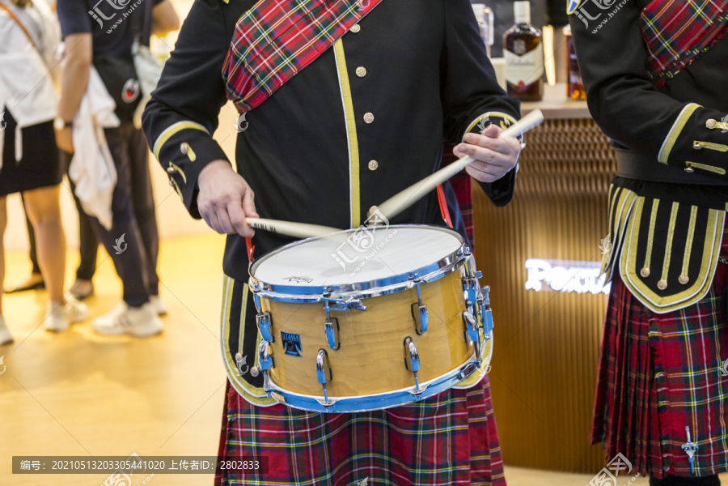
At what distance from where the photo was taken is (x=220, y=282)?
4602 millimetres

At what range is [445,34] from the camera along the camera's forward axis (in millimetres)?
1304

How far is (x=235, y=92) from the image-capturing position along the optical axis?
1281 mm

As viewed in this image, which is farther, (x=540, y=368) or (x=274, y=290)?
(x=540, y=368)

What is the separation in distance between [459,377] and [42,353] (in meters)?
3.01

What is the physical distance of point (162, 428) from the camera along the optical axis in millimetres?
2723

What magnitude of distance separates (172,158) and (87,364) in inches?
95.6

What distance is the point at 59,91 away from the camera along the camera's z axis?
11.2 feet

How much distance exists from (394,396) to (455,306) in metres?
0.17

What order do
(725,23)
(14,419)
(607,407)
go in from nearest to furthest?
(725,23) → (607,407) → (14,419)

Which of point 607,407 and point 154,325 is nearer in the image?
point 607,407

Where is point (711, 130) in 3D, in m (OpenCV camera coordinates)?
(0.59, -0.19, 1.23)

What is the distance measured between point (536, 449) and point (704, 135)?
1.26 m

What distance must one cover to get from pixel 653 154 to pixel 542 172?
708mm

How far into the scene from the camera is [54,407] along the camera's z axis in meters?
2.93

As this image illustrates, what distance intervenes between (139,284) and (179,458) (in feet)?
4.40

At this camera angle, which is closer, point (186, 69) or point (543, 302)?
point (186, 69)

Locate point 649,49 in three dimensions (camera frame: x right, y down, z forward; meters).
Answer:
(0.54, -0.36, 1.36)

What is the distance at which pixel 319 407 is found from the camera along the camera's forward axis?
107 centimetres

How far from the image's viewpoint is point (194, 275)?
15.6 ft

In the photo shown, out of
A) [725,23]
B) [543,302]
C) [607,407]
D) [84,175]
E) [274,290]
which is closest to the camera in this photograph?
[274,290]

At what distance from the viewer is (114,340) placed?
368 cm

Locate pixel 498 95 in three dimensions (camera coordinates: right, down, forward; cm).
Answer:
(25, -27, 133)
